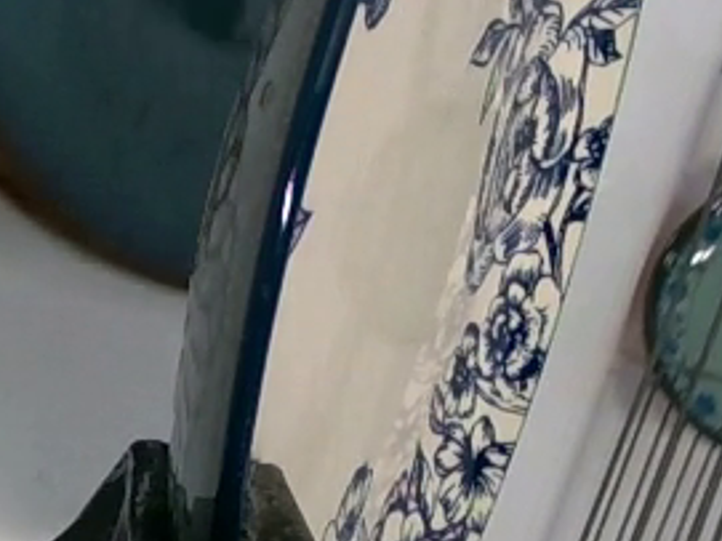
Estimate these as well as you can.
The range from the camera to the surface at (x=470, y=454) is 248 mm.
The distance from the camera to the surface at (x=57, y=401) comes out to 293 mm.
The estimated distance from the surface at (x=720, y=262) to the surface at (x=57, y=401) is 379 mm.
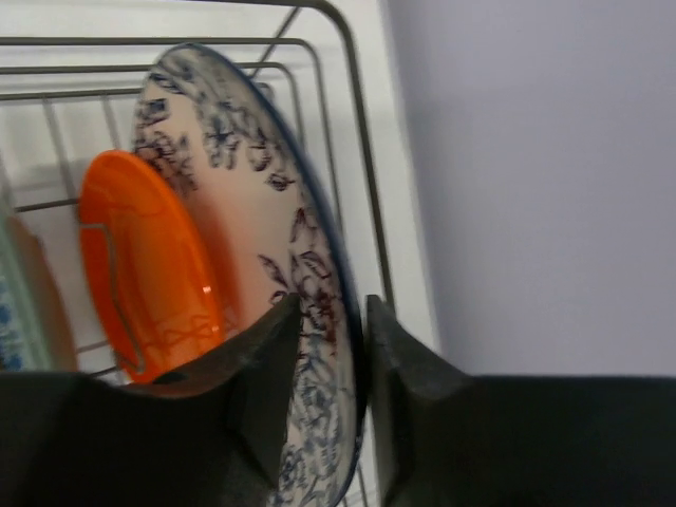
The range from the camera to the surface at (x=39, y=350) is 147 mm.
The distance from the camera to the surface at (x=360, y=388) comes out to 126 mm.
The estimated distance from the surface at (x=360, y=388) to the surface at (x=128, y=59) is 268 mm.
